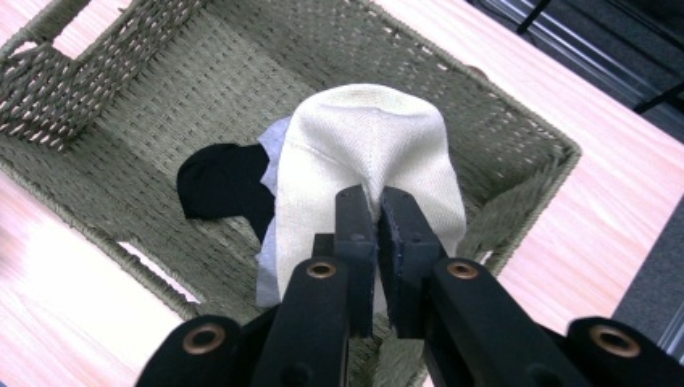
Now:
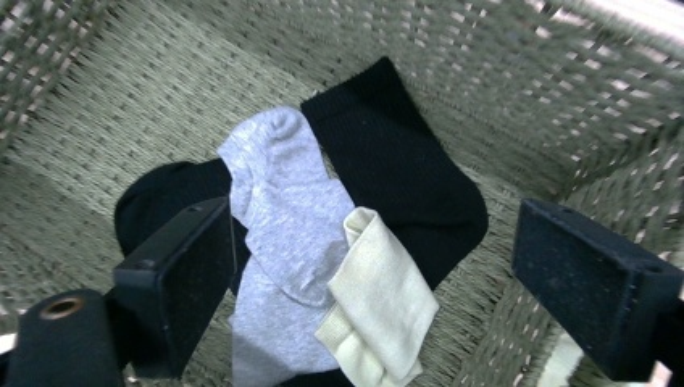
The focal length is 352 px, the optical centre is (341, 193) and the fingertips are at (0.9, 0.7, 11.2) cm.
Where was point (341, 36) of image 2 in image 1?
[354, 70]
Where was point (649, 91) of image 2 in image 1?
[531, 140]
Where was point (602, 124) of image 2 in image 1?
[512, 156]
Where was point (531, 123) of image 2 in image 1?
[474, 149]
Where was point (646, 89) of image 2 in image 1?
[530, 139]
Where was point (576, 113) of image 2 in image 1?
[498, 147]
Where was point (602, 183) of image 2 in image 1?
[508, 192]
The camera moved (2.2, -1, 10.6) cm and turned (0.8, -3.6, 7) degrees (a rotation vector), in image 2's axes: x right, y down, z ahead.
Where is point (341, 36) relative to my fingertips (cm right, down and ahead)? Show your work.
Same point in image 1: (354, 70)
Lens distortion: small
With the camera's turn undone = (354, 70) rotated by (-0.8, 3.6, -7) degrees = (361, 73)
Disparity in y = 73 - 36 = 37 px
Pixels from centre = 73 - 193 = -120 px
Depth = (focal length * move down - pixels from centre * move ahead) / disparity = (352 * (-1) - (-120) * 10.6) / 37 = (-352 - (-1272)) / 37 = 920 / 37 = 24.9 cm
Right of the camera = (x - centre x) * depth / focal length = (341 - 341) * 24.9 / 352 = 0.0 cm
Down from the camera = (y - centre y) * depth / focal length = (36 - 193) * 24.9 / 352 = -11.1 cm
Offset = (right, down, depth) - fingertips = (0.0, -11.1, 24.9) - (0.9, 0.7, 11.2) = (-0.9, -11.8, 13.7) cm
Between the fingers? no
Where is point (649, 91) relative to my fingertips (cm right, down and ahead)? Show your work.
Same point in image 1: (531, 140)
Lens distortion: small
With the camera's turn undone = (531, 140) rotated by (-0.8, 3.6, -7) degrees = (552, 118)
Disparity in x = 552 - 649 = -97 px
Pixels from centre = 552 - 341 = 211 px
Depth = (focal length * move right - pixels from centre * move ahead) / disparity = (352 * 2.2 - 211 * 10.6) / (-97) = (774.4 - 2236.6) / (-97) = -1462.2 / (-97) = 15.1 cm
Right of the camera = (x - centre x) * depth / focal length = (649 - 341) * 15.1 / 352 = 13.2 cm
Down from the camera = (y - centre y) * depth / focal length = (91 - 193) * 15.1 / 352 = -4.4 cm
Offset = (right, down, depth) - fingertips = (13.2, -4.4, 15.1) - (0.9, 0.7, 11.2) = (12.3, -5.1, 3.9) cm
Between the fingers? no
